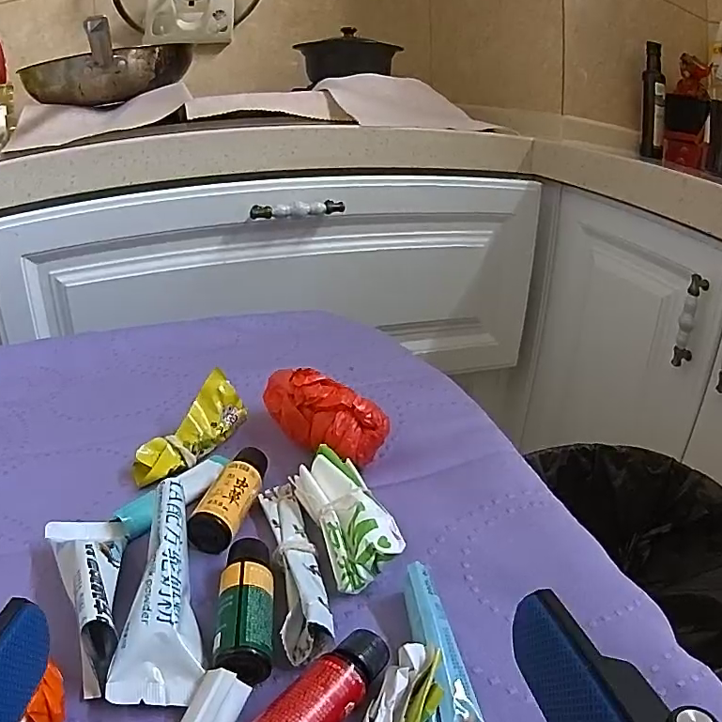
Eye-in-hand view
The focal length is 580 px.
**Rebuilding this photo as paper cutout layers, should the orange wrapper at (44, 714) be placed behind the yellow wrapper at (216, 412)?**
No

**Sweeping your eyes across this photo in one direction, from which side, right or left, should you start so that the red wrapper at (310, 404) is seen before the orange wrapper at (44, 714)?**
Right

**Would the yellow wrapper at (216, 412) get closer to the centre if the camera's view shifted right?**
No

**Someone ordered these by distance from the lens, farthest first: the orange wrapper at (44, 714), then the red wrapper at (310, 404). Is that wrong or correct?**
Wrong

